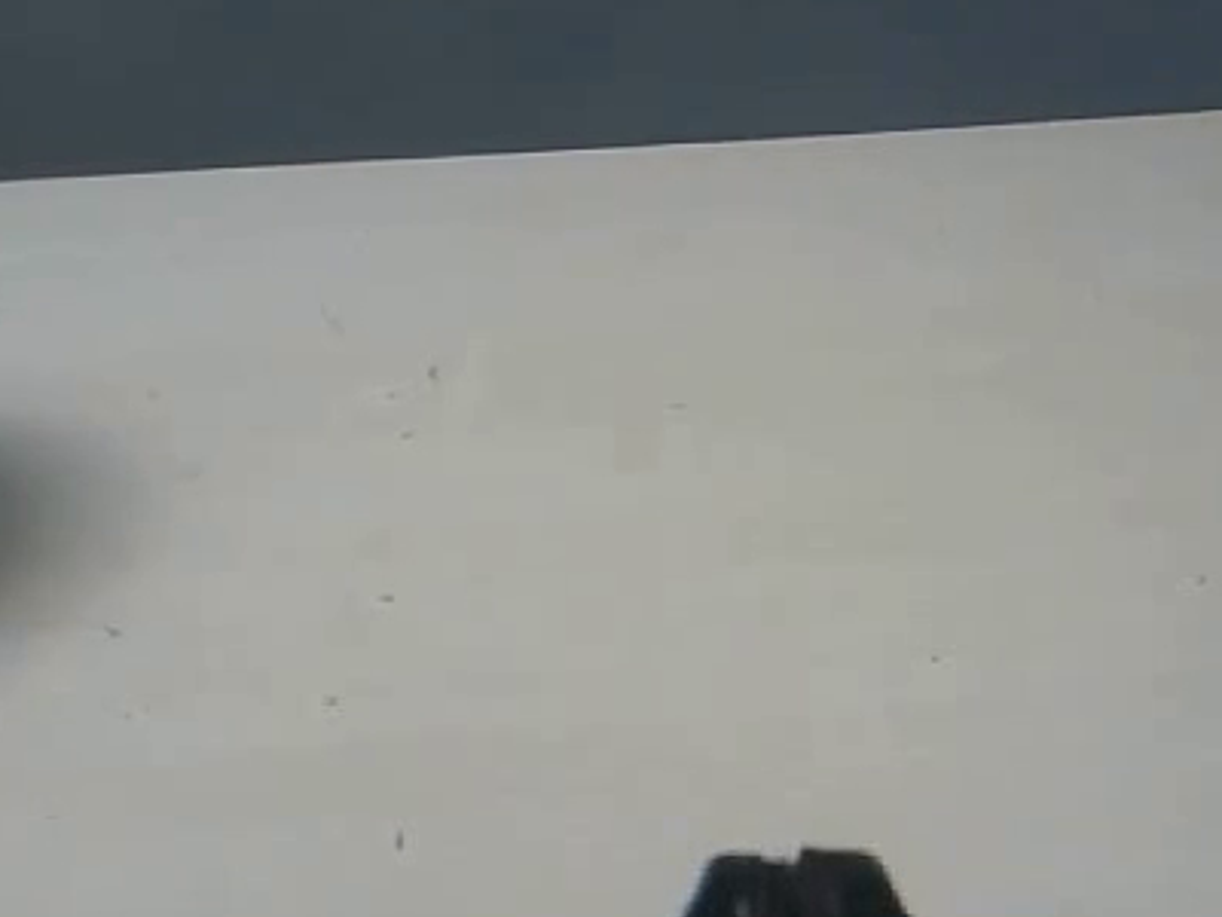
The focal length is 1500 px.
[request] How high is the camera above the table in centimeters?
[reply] 25.8 cm
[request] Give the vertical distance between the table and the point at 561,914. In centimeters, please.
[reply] 0.0 cm
